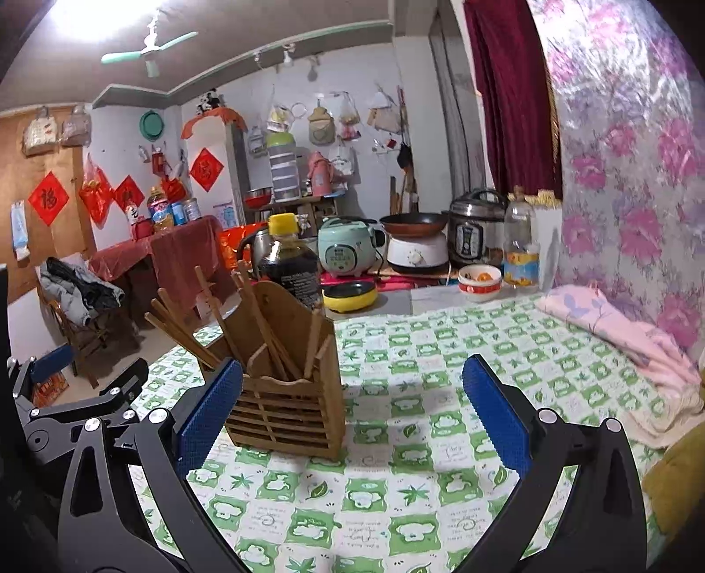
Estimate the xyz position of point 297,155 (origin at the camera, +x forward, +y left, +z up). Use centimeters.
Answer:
(231.8, 52.1, 119.2)

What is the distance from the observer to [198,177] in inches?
86.36

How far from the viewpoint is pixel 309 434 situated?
0.842 feet

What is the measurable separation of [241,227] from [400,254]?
157.6 cm

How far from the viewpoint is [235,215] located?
2.285 metres

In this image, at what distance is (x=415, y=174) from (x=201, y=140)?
6.668 feet

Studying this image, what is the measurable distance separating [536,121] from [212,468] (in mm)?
948

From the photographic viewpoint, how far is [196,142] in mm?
2057

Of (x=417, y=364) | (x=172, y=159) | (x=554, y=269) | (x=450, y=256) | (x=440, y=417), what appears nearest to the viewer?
(x=440, y=417)

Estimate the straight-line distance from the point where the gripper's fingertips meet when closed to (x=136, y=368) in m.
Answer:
0.148

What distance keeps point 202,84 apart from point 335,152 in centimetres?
168.9

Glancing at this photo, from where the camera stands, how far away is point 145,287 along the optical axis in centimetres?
174.9

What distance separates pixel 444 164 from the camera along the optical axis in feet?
6.685

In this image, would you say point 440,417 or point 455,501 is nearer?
point 455,501

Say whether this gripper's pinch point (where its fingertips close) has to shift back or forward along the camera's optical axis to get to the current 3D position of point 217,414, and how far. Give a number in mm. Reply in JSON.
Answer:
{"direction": "back", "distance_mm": 44}

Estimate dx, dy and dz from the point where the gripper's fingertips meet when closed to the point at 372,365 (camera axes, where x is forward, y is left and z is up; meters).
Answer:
(0.316, -0.032, -0.104)

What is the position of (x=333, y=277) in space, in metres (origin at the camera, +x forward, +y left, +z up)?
(1.027, 0.073, 0.020)

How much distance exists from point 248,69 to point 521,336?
3.025 metres

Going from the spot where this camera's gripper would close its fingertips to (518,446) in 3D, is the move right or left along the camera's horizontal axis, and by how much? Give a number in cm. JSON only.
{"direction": "right", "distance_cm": 5.1}

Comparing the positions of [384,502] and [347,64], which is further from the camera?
[347,64]

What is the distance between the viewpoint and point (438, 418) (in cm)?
30.4

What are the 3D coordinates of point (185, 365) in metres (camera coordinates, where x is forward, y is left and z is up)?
(0.485, 0.360, -0.179)

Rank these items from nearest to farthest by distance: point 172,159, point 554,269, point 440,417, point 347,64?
1. point 440,417
2. point 554,269
3. point 347,64
4. point 172,159

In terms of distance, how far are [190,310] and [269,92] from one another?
7.112 ft

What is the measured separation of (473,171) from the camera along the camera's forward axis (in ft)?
6.618

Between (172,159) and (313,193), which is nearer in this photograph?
(313,193)

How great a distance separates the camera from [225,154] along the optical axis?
2094mm
